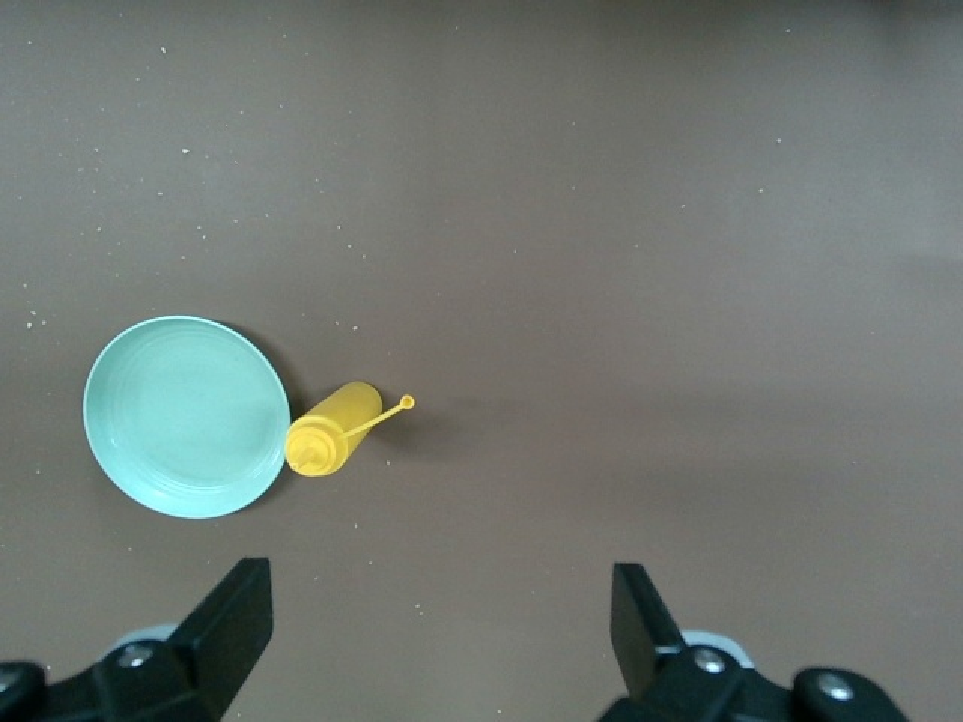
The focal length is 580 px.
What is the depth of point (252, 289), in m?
0.553
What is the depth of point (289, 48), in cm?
51.8
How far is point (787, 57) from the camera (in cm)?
51.4
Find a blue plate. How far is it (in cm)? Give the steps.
Pixel: (185, 402)
Opposite edges: (170, 515), (201, 319)
Span in pixels = √((201 − 170)² + (515 − 319)²) = 198 px
Physical span ≈ 19.6 cm
Depth = focal length × physical span ÷ span in pixels = 580 × 19.6 ÷ 198 = 57.4 cm
